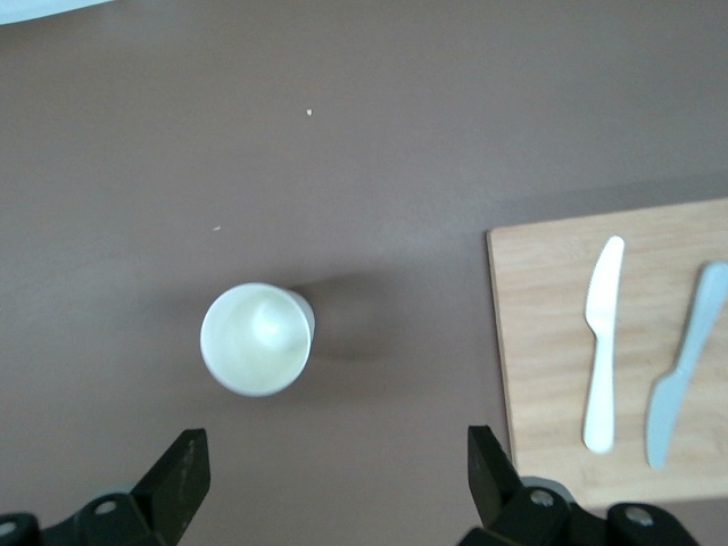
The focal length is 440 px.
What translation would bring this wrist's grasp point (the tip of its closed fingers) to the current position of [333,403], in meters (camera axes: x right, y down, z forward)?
(-0.018, 0.051, 0.215)

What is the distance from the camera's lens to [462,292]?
0.371 meters

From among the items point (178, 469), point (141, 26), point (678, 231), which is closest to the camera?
point (178, 469)

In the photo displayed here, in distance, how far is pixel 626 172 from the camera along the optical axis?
1.184 feet

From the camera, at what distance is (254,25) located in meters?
0.373

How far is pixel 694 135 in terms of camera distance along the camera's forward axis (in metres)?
0.357

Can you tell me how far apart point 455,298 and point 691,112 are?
24.5 centimetres

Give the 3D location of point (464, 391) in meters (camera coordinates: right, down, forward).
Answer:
(0.083, 0.099, 0.373)

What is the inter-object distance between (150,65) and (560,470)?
1.600 ft

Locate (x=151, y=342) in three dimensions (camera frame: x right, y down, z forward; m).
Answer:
(-0.189, 0.060, 0.386)

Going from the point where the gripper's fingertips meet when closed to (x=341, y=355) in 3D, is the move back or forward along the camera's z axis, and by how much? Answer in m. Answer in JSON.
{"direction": "forward", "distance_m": 0.214}

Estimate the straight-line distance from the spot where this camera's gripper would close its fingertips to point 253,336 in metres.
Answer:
0.213

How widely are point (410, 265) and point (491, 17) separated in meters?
0.217

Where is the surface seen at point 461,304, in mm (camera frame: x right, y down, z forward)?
(80, 25, 371)

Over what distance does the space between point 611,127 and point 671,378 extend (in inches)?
8.22

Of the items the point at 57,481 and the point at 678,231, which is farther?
the point at 57,481

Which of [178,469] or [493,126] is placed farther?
[493,126]

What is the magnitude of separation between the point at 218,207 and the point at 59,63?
0.191m

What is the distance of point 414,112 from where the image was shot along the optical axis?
0.369 meters

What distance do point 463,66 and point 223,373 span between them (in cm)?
30.8

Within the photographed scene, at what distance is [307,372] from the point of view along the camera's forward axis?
0.380 m

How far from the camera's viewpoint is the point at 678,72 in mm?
356

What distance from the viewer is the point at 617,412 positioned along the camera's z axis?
354mm

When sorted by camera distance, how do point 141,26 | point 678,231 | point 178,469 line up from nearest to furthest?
point 178,469
point 678,231
point 141,26

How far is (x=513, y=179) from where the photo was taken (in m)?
0.366

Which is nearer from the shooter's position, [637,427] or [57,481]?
[637,427]

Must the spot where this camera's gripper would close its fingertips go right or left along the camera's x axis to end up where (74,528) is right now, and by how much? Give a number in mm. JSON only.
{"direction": "left", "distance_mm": 55}
